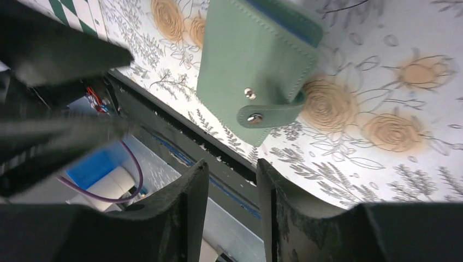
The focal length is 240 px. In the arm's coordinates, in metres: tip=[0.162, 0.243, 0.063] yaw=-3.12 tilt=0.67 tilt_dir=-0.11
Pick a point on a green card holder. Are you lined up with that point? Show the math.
Green card holder: pixel (259, 59)
Where the gripper would land if it went straight down: (281, 113)
Offset right in the image: about -0.011 m
Offset up in the image: about 0.050 m
Image right, in the arm's axes = (cos(yaw), sin(yaw)) = (cos(-3.12), sin(-3.12)) = (-1.000, -0.022)
Image up, in the arm's axes = (-sin(yaw), cos(yaw)) = (0.022, -1.000)
Move = offset right * image right + offset up * image up = -0.011 * (-1.000, -0.022) + 0.050 * (0.022, -1.000) = (0.012, -0.050) m
Target = tip + move = (0.162, 0.243) + (0.012, -0.050) = (0.174, 0.193) m
Distance to move = sqrt(0.012^2 + (-0.050)^2) = 0.051 m
Lined up (within 0.02 m)? 0.051 >= 0.02, so no
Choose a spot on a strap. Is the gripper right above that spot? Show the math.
Strap: pixel (277, 114)
Where the gripper would land if it went straight down: (281, 113)
Offset right in the image: about 0.008 m
Offset up in the image: about 0.020 m
Image right, in the arm's axes = (cos(yaw), sin(yaw)) = (cos(-3.12), sin(-3.12)) = (-1.000, -0.022)
Image up, in the arm's axes = (-sin(yaw), cos(yaw)) = (0.022, -1.000)
Move = offset right * image right + offset up * image up = 0.008 * (-1.000, -0.022) + 0.020 * (0.022, -1.000) = (-0.008, -0.020) m
Target = tip + move = (0.162, 0.243) + (-0.008, -0.020) = (0.154, 0.223) m
Distance to move = sqrt((-0.008)^2 + (-0.020)^2) = 0.022 m
Lined up (within 0.02 m)? 0.022 >= 0.02, so no
